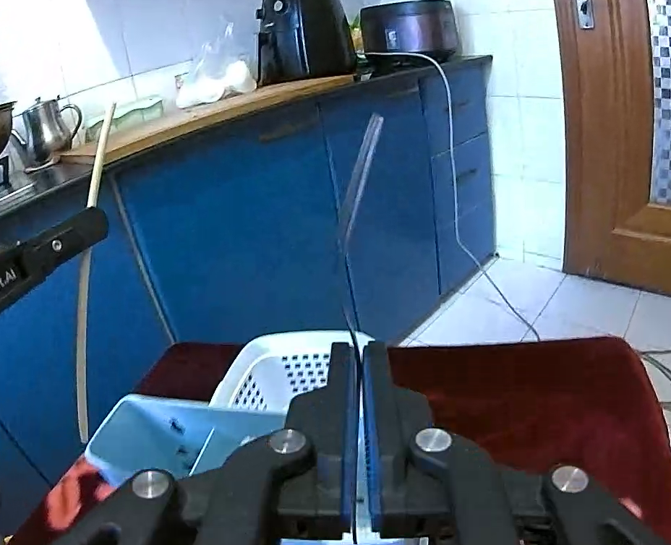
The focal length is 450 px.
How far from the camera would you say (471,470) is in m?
0.071

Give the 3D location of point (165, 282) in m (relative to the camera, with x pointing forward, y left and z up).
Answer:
(0.767, 0.310, -0.022)

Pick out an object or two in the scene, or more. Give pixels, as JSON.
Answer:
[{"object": "fork", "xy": [356, 204]}]

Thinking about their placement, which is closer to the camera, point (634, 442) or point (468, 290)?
point (634, 442)

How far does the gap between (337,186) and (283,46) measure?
1.425 ft

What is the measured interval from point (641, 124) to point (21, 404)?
1666mm

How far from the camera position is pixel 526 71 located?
1.258 meters

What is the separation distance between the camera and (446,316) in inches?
56.74

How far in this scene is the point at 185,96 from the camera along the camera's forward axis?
1.026m

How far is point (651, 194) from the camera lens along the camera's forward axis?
1.122 meters

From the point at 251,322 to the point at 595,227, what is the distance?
3.766ft

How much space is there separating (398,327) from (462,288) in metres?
0.367

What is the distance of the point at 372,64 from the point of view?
1278 mm

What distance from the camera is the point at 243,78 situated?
3.270 feet

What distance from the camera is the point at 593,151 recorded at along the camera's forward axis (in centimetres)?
119.6

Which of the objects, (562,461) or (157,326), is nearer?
(562,461)

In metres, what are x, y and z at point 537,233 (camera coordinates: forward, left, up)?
(1.527, -0.751, 0.139)

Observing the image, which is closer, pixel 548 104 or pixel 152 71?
pixel 152 71
